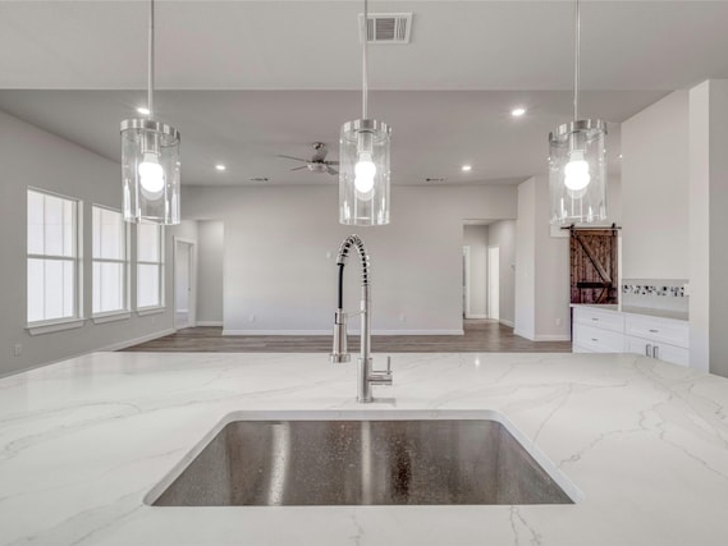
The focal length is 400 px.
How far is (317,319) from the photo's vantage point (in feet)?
24.3

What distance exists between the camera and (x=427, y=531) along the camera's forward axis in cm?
58

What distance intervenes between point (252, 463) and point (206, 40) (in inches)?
86.4

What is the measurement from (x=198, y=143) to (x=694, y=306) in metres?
5.32

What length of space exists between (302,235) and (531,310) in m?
4.22

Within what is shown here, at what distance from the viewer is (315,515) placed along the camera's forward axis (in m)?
0.62

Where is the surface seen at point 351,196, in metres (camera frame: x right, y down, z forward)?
(-0.04, -0.23, 1.19)

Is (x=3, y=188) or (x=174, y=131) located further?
(x=3, y=188)

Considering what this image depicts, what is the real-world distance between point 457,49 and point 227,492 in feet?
7.84

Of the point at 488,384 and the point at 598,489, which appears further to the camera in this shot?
the point at 488,384

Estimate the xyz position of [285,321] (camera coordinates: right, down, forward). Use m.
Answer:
(-1.44, 0.90, 7.44)

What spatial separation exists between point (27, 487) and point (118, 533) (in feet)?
0.85

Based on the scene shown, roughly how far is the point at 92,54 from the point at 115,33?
321 millimetres

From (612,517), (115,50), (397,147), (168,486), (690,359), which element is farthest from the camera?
(397,147)

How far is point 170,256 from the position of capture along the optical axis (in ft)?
24.8

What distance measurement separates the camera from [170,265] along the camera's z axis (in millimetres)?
7542

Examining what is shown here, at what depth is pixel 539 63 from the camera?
8.02 ft

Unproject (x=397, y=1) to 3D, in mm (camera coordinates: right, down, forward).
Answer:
(157, -1277, 1899)

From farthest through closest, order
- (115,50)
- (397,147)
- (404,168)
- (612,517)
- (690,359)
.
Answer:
(404,168), (397,147), (690,359), (115,50), (612,517)

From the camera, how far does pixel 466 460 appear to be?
105 centimetres

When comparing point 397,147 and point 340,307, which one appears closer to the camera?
point 340,307

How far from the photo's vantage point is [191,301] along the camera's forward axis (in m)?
8.68

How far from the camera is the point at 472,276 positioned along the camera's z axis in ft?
33.7
